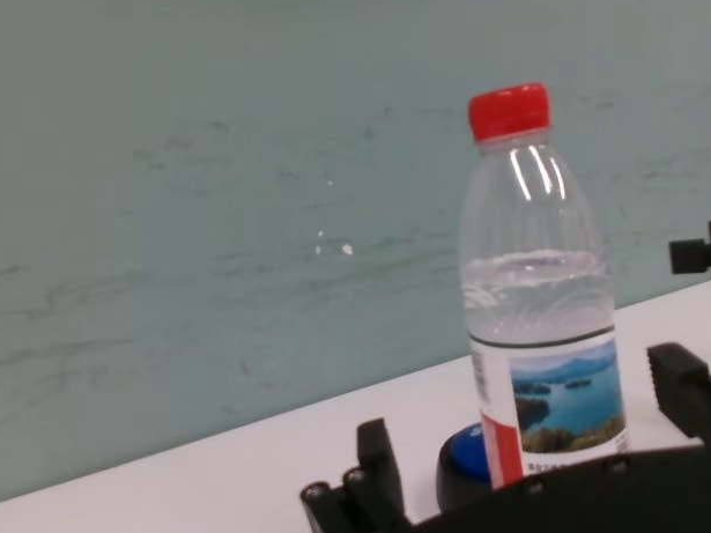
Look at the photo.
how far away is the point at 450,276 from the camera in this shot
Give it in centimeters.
It's roughly 63.3 cm from the lens.
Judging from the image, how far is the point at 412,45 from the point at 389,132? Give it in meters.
The distance is about 0.074 m.
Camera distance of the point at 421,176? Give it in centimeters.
Its depth is about 60.8 cm.
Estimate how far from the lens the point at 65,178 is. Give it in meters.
I'd say 0.500 m.
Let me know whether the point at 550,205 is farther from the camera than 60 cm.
No.
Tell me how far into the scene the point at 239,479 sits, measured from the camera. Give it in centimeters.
48.0 cm.
